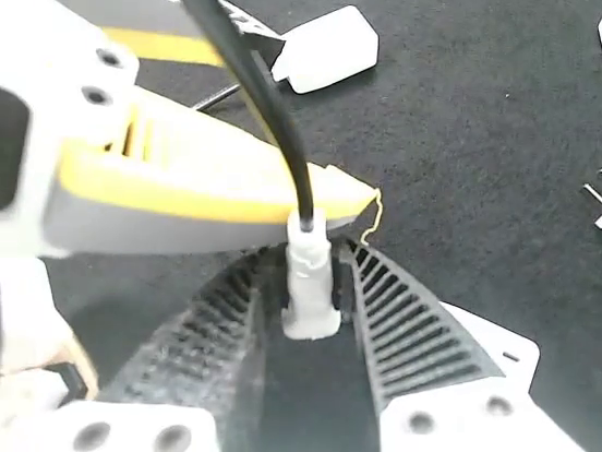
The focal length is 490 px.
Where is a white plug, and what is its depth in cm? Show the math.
Position in the image: (311, 316)
Opposite edges: (287, 274), (332, 274)
Span in pixels = 332 - 287 = 45 px
Real span: about 1.0 cm
Depth = focal length * real span / span in pixels = 490 * 1.0 / 45 = 10.9 cm
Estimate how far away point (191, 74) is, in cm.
27.3
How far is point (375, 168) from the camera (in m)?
0.237
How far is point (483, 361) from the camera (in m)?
0.085
